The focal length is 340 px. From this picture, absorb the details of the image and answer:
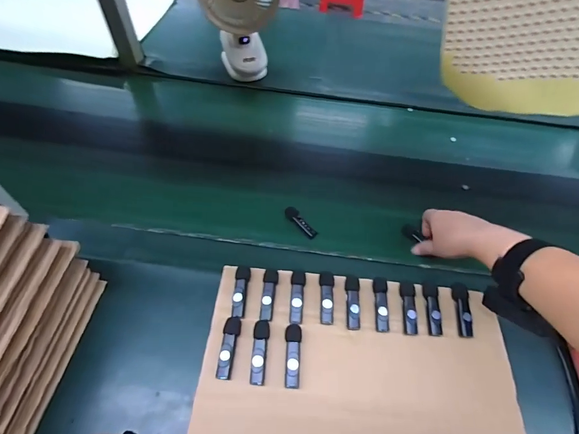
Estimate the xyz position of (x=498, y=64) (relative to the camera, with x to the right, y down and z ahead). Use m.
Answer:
(0.163, -0.119, 0.254)

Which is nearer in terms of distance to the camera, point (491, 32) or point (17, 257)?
point (491, 32)

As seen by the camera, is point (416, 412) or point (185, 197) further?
point (185, 197)

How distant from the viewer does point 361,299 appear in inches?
16.88

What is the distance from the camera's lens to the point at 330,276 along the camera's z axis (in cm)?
43.5

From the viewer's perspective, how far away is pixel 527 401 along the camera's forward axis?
0.415 meters

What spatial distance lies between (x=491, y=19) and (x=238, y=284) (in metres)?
0.361

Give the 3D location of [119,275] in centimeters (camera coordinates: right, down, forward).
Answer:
(-23.7, 8.0, 48.7)

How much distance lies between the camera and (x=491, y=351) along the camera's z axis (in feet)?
1.304

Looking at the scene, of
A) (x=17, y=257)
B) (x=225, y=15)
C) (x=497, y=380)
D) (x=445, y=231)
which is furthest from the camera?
(x=225, y=15)

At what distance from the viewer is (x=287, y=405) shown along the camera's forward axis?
0.391m

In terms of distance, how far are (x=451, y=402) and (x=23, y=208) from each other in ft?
2.001

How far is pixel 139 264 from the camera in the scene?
19.62 inches

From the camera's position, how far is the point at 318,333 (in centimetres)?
41.1

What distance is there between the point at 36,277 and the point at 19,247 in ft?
0.120

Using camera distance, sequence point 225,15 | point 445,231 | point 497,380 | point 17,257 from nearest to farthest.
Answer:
point 17,257
point 497,380
point 445,231
point 225,15

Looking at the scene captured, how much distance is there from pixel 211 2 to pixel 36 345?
61.8 centimetres

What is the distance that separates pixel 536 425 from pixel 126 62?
3.039ft

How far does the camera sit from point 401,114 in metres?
0.737

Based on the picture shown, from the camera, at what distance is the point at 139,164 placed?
0.678m

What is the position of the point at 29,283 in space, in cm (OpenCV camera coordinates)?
(-26.3, 6.6, 35.5)

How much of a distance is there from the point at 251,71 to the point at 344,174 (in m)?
0.326

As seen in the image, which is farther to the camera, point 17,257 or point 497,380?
point 497,380
